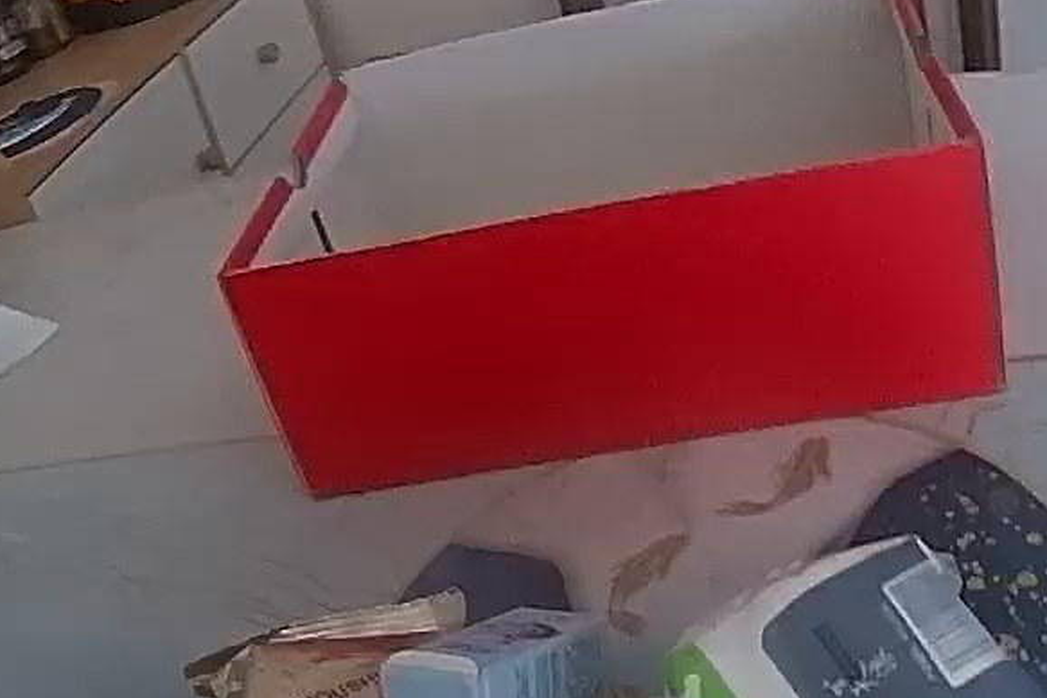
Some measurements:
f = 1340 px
(1) How wide is the red cardboard box from the gripper's point of view?
Solution: Just about 275 mm.
(2) Estimate how far from the lens the red cardboard box is.
Solution: I'd say 448 mm.
